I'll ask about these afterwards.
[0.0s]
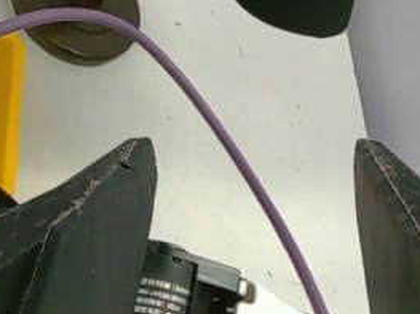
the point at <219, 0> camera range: 909 mm.
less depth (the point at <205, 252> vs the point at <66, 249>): The point at <66, 249>.
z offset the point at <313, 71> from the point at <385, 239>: 909 mm.
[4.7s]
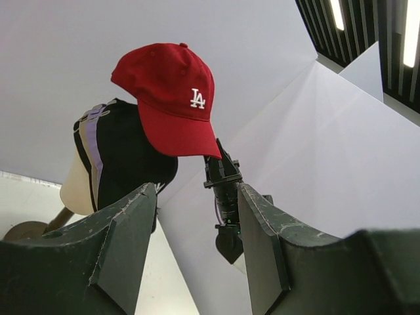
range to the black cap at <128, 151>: 458 mm.
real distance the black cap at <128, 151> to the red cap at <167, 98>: 119 mm.
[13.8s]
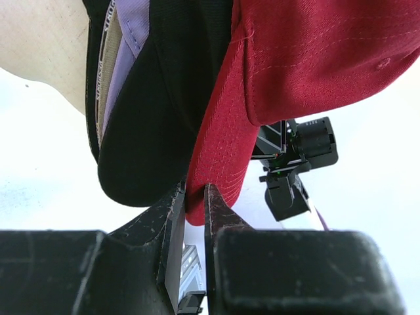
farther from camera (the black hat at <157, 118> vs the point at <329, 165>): The point at <329, 165>.
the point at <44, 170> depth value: 436 mm.
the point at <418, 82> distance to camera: 601 mm.
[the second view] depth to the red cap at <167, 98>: 423 mm.
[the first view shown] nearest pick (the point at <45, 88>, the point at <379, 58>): The point at <45, 88>.
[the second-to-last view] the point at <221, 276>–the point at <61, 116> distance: 782 mm.
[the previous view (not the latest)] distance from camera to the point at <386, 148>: 780 mm.
